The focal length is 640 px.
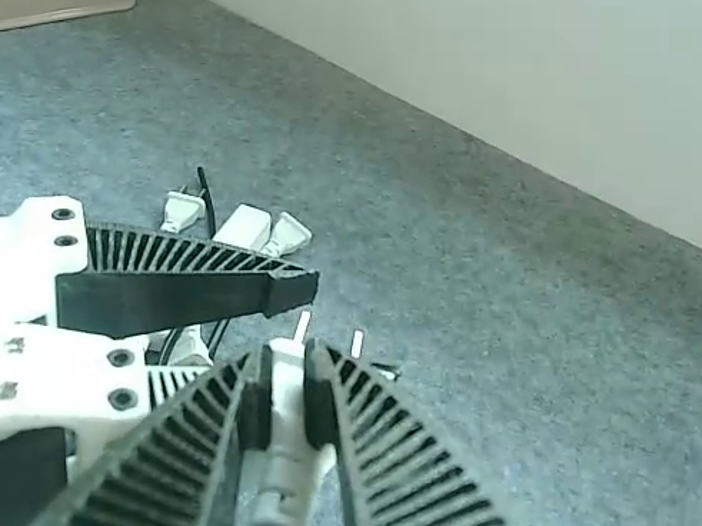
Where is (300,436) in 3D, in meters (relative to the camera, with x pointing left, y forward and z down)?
(0.009, 0.121, 0.032)

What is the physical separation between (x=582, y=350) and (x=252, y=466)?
38.5 centimetres

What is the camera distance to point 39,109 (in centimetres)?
55.0

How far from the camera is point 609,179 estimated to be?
60.3 cm

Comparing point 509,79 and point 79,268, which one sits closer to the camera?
point 79,268

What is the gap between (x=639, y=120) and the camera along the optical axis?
56.2cm

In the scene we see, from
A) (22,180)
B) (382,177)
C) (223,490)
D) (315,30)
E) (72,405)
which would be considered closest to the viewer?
(223,490)

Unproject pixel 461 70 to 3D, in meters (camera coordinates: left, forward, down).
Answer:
(-0.110, 0.640, -0.193)

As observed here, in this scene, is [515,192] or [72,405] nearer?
[72,405]

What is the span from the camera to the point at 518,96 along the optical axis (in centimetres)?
61.7

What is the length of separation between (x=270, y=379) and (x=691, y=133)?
1.754 feet

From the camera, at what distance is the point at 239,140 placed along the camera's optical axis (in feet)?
1.860

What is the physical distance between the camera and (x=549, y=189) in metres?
0.593

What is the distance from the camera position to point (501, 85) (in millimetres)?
622

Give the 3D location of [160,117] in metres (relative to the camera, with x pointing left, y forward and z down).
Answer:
(0.170, 0.571, -0.130)

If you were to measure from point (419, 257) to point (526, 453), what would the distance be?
168 mm

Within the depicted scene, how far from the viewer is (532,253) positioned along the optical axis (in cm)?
52.5

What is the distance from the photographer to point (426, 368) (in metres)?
0.424

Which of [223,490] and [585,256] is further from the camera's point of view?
[585,256]

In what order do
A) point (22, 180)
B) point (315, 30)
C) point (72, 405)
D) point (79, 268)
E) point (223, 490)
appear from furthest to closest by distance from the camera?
point (315, 30)
point (22, 180)
point (79, 268)
point (72, 405)
point (223, 490)

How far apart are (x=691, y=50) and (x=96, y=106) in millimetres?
501

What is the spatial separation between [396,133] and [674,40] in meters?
0.243

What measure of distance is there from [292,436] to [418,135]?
0.527 metres
